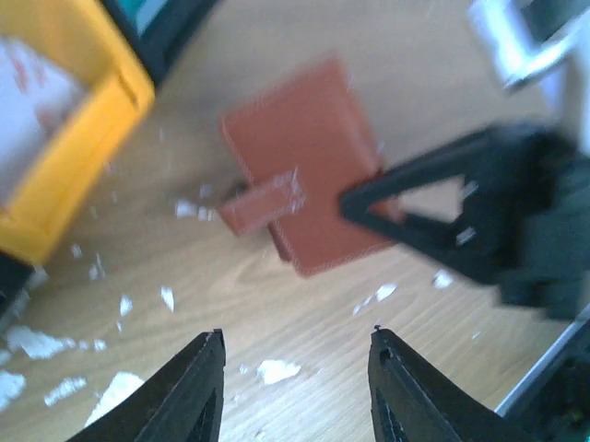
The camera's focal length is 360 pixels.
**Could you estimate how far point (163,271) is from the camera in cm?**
Looks like 22.7 centimeters.

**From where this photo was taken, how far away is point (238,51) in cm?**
Roughly 29.1 centimeters from the viewpoint.

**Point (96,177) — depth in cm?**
22.3 centimeters, roughly.

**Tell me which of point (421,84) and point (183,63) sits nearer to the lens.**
Point (183,63) is in front.

